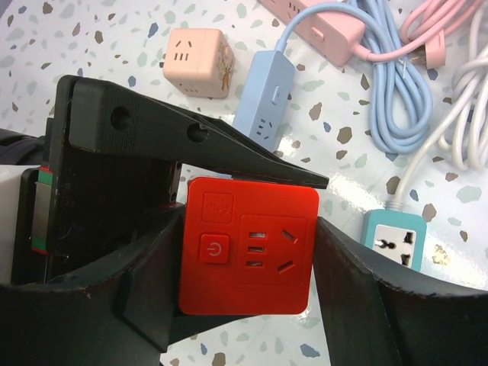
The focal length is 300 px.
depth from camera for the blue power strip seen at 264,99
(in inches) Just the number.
11
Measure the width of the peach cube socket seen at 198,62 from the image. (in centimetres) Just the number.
8
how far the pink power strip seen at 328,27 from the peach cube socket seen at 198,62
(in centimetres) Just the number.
13
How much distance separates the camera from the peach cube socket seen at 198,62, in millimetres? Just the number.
302
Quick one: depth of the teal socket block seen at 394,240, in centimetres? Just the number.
26
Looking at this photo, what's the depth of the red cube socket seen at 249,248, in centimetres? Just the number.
13
